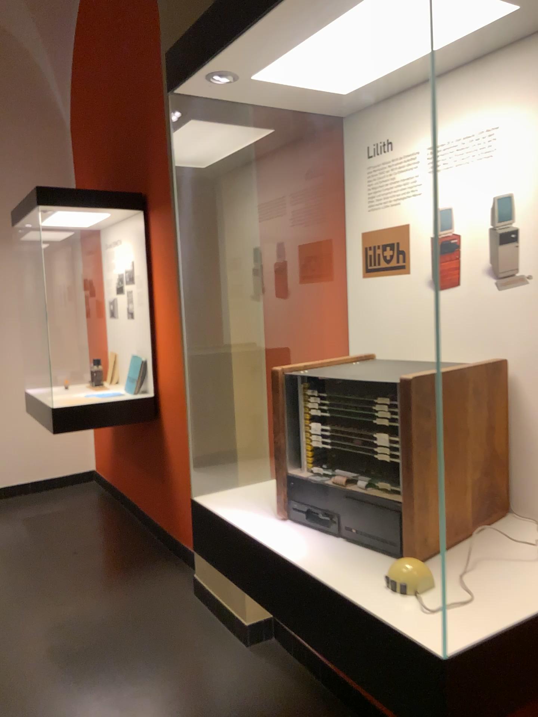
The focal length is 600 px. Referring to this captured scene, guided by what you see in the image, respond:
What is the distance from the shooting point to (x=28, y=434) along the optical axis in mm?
4680

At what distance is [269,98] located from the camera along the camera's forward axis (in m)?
1.57

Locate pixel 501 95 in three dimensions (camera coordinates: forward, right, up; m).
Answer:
(0.86, 0.33, 0.36)

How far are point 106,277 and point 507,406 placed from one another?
3.27 metres

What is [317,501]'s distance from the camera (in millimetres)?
1377

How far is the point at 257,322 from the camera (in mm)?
2424

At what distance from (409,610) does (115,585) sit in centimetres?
243

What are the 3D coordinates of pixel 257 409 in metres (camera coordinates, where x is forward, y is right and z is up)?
(2.41, -0.04, -0.23)

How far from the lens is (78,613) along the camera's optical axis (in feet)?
9.26

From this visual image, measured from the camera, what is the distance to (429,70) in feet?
4.56

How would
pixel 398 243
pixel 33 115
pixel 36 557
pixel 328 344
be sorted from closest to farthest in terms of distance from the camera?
1. pixel 398 243
2. pixel 328 344
3. pixel 36 557
4. pixel 33 115

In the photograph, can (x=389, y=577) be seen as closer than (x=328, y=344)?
Yes

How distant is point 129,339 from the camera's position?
3.93 metres

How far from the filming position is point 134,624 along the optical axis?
2.70 meters

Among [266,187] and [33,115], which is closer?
[266,187]

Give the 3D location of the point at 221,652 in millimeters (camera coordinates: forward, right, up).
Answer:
(2455, -190, -1234)

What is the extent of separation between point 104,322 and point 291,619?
3.37 meters

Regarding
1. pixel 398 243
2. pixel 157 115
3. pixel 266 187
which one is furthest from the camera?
pixel 157 115

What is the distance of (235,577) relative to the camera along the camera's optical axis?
1.49 m

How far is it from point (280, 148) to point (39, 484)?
11.9 feet

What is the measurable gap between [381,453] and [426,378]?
0.21 metres

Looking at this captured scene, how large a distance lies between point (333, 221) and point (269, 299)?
1.38 feet
